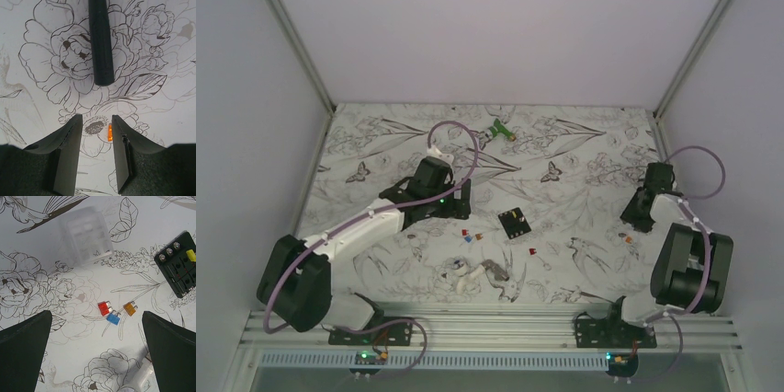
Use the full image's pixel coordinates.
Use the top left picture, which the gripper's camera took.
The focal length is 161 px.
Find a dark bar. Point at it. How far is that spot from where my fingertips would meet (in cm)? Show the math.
Where the fingertips would meet: pixel (93, 118), depth ≈ 14.9 cm
Dark bar: pixel (101, 40), depth ≈ 13.1 cm
Ahead = object depth - fingertip depth = 13.1 - 14.9 = -1.8 cm
Right of the fingertips ≈ 0.7 cm
Down from the fingertips ≈ -6.6 cm
Total distance = √(ahead² + right² + down²) = √((-1.8)² + 0.7² + (-6.6)²) = 6.9 cm
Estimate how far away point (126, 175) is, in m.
0.07
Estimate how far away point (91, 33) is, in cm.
13.2
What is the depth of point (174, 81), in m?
0.15
